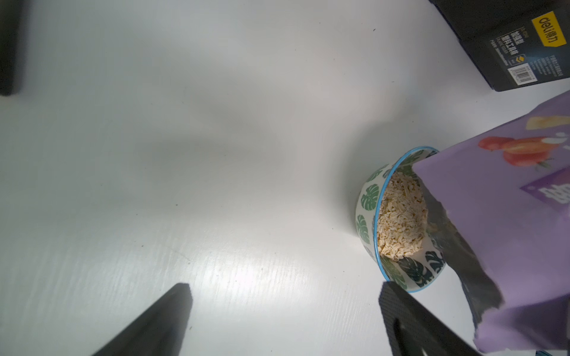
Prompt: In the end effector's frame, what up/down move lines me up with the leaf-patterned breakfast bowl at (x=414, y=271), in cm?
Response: 8 centimetres down

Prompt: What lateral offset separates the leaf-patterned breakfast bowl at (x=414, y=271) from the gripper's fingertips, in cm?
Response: 13 centimetres to the right

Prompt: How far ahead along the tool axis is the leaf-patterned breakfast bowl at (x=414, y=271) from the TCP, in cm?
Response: 7 centimetres

